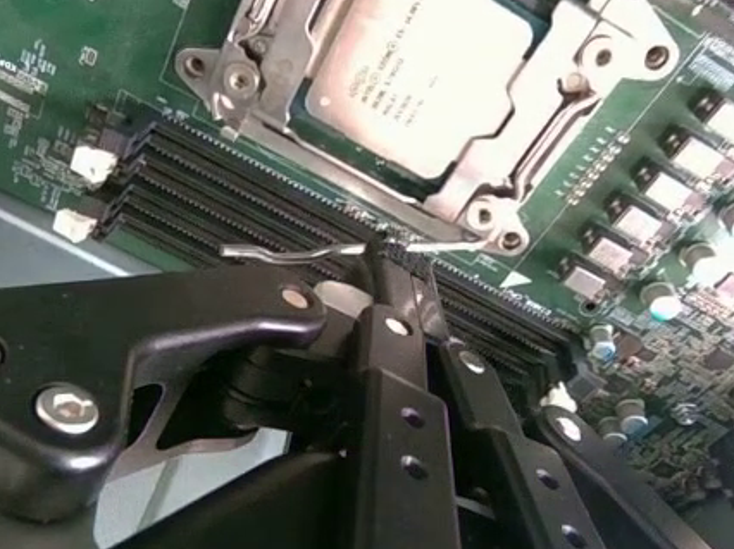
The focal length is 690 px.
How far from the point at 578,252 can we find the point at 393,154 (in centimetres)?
5.9

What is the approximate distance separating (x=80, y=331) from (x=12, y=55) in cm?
12.5

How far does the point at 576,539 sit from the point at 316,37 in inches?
4.75

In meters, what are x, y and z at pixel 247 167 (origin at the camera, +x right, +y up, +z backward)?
(-0.032, 0.028, -0.182)

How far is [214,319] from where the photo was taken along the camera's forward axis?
0.327 feet

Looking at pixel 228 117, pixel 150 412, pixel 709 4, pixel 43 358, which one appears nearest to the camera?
pixel 43 358

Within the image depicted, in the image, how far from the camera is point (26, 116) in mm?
184

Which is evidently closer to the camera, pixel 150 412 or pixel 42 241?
pixel 150 412

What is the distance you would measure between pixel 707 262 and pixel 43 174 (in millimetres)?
182

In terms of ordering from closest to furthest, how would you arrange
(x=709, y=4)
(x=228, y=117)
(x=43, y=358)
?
(x=43, y=358) → (x=709, y=4) → (x=228, y=117)

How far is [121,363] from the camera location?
82 millimetres

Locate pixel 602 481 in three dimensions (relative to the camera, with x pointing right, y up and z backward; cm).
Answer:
(3.7, -3.3, -10.8)

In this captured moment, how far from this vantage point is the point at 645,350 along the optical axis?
0.20m

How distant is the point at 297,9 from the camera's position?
156mm

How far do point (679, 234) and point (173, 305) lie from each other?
140 mm

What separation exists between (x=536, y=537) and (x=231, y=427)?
2.05 inches

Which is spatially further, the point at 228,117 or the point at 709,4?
the point at 228,117

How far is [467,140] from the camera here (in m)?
0.17

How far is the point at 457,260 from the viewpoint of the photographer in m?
0.19

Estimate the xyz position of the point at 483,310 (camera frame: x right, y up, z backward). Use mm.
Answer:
(34, -11, -200)

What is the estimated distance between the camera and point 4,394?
0.07 m

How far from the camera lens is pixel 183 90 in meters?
0.18
